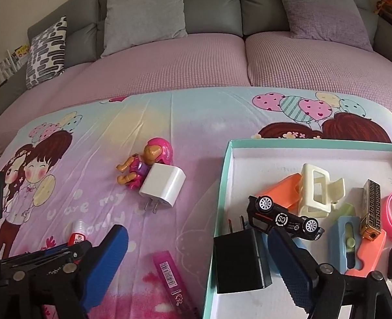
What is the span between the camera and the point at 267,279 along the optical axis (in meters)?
0.131

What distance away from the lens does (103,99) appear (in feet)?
1.624

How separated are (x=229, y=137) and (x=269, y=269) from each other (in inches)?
7.35

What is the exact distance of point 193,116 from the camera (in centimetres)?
32.8

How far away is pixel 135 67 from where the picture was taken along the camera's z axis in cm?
56.3

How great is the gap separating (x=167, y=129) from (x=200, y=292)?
24.0 centimetres

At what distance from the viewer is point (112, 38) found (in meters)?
0.722

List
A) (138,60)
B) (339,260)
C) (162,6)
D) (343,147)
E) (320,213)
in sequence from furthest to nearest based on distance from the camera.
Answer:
1. (162,6)
2. (138,60)
3. (343,147)
4. (320,213)
5. (339,260)

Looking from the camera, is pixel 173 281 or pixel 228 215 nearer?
pixel 173 281

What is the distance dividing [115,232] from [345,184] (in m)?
0.246

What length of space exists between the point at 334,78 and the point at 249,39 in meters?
0.492

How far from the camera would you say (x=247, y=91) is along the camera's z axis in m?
0.358

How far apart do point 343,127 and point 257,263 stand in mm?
261

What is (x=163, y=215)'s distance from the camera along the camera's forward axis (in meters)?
0.221

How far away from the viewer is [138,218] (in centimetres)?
22.4

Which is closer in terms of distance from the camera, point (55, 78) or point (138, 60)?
point (138, 60)

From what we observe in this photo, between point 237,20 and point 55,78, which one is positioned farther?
point 55,78

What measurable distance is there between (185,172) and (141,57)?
1.795 feet

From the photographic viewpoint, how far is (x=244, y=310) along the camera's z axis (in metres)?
0.138

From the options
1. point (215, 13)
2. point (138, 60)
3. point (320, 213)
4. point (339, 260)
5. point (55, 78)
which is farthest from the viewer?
point (55, 78)

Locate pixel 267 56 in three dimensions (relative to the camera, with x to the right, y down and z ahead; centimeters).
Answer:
(20.3, -29.9, 49.7)

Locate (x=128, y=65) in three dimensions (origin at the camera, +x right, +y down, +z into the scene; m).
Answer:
(-0.228, -0.320, 0.592)

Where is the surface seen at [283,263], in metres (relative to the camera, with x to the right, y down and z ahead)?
(0.044, 0.051, 0.083)
